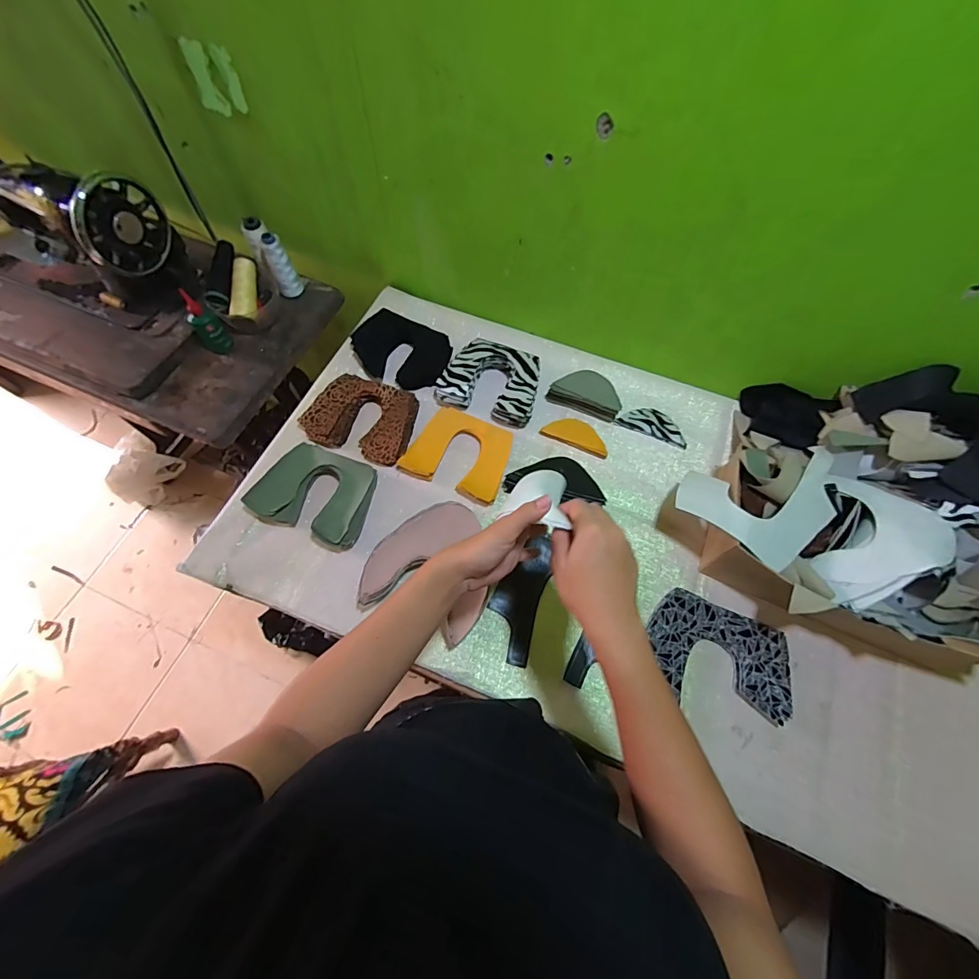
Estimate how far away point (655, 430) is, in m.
0.708
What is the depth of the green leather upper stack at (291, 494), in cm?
63.0
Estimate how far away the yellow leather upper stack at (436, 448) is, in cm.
67.0
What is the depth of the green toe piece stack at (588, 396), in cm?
71.4
